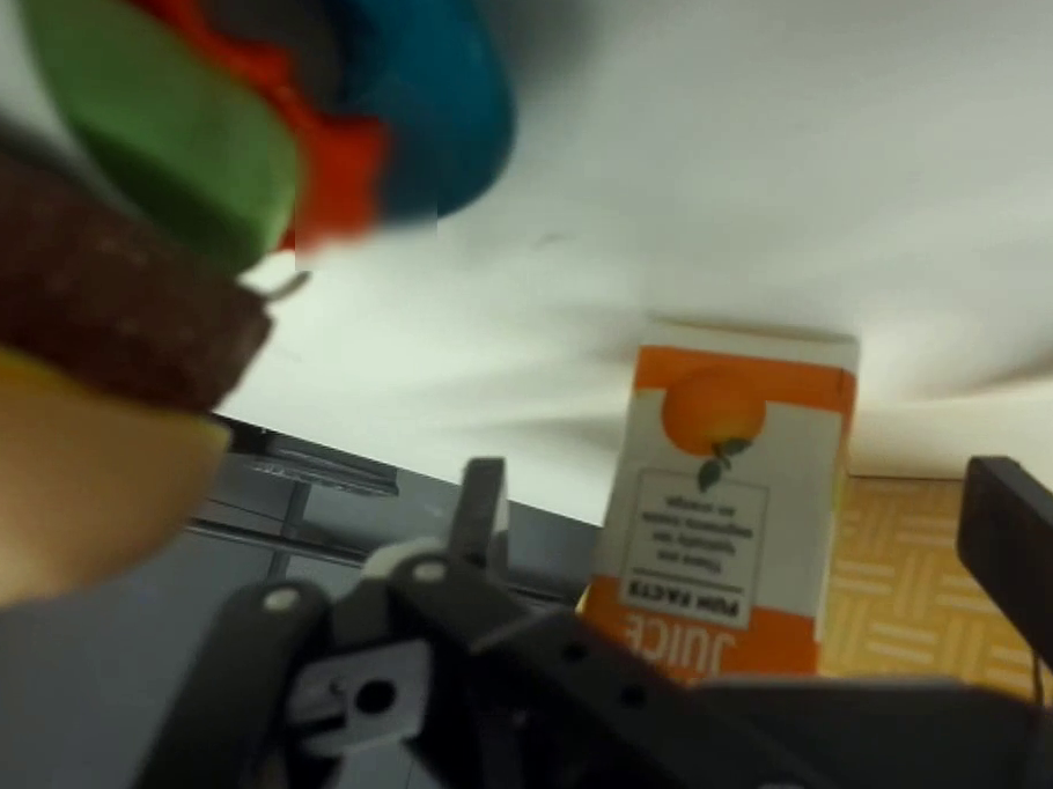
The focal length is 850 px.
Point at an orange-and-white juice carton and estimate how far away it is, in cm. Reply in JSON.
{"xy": [713, 499], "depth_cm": 14.4}
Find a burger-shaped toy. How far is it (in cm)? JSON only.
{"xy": [44, 222], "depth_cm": 5.8}
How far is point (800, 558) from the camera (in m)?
0.14
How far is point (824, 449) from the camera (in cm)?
14.3
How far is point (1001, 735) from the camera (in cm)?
8.7
